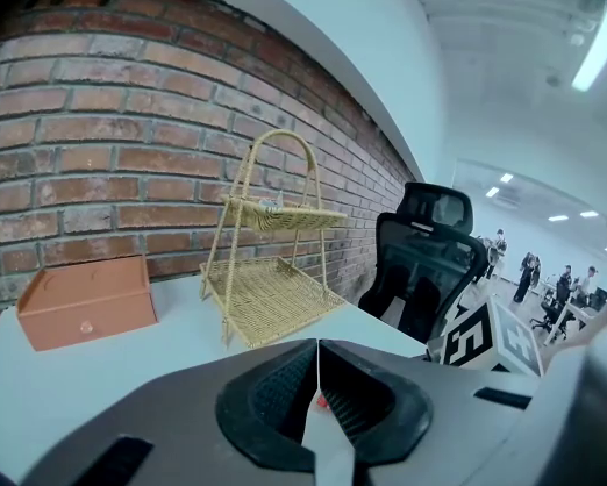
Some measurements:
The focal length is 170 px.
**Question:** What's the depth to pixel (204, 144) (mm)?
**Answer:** 348 mm

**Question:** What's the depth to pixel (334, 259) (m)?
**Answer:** 0.905 m

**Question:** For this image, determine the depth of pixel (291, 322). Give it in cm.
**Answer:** 29.7 cm

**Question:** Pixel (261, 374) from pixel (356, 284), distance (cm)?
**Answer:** 129.7 cm

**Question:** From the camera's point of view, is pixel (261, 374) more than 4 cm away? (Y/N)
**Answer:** Y

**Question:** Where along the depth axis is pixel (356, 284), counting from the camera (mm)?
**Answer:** 1260 mm

